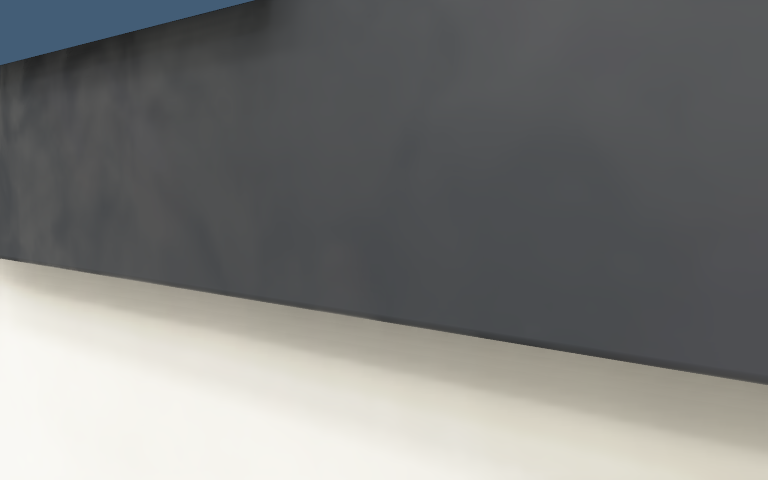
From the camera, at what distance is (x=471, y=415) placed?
0.653 feet

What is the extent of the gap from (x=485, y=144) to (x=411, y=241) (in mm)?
25

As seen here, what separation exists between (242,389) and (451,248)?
0.518 ft

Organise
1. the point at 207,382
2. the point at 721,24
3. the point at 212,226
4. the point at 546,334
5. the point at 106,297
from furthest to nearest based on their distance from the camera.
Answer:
the point at 106,297
the point at 207,382
the point at 212,226
the point at 546,334
the point at 721,24

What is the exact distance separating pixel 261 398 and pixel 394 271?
5.36 inches

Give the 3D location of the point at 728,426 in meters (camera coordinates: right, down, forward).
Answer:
(0.075, 0.041, 0.155)

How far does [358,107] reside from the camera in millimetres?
144

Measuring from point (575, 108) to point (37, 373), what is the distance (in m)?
0.353

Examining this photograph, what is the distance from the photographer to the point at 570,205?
0.116 meters

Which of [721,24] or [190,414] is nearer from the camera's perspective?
[721,24]

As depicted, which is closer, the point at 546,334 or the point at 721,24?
the point at 721,24

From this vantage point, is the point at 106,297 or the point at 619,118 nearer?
the point at 619,118

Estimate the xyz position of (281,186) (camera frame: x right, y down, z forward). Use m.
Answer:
(-0.023, -0.012, 0.161)

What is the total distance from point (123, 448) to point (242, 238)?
0.200 m

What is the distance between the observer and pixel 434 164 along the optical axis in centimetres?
13.3

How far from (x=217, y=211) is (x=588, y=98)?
0.099 m

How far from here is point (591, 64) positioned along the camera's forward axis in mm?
112

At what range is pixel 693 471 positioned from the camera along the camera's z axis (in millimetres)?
161

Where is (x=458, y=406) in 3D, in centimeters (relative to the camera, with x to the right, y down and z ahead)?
(2.1, 4.7, 20.2)

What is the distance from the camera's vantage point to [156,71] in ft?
0.622

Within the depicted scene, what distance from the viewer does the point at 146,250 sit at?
199 mm

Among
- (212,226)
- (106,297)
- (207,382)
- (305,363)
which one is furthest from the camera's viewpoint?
(106,297)

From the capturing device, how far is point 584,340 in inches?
4.58
